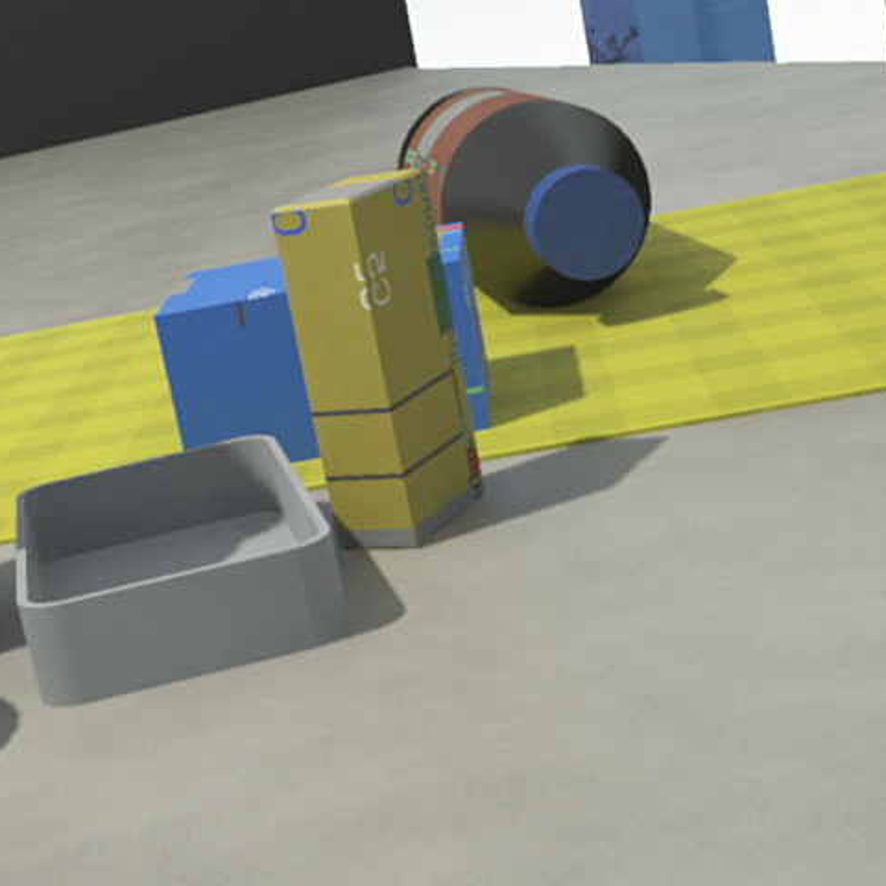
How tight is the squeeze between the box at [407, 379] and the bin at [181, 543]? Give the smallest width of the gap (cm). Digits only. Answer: 0.6
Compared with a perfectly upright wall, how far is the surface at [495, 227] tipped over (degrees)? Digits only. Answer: 0
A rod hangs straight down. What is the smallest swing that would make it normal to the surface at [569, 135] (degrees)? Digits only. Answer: 32
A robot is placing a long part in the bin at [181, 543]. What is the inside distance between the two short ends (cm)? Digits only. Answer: 8.7
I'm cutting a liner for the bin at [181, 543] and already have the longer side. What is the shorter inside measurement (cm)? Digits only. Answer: 5.3
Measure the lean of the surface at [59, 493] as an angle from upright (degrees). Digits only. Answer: 1
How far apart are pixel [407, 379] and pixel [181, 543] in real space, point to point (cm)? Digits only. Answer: 6.5
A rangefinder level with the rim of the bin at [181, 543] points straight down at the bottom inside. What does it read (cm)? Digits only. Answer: 1.7
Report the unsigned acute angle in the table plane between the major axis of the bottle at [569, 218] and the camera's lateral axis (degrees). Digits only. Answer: 80
